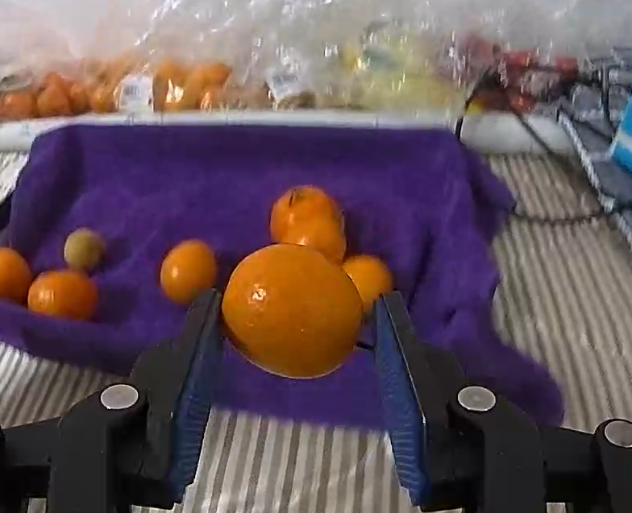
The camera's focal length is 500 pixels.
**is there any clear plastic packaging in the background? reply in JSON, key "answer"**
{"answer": "yes"}

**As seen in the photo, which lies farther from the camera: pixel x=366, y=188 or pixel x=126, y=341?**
Pixel x=366, y=188

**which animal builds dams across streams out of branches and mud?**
the beaver

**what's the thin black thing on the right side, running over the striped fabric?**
It looks like a black cable or cord.

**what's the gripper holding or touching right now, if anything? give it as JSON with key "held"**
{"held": "a round orange fruit"}

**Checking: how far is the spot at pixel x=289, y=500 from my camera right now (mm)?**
About 205mm

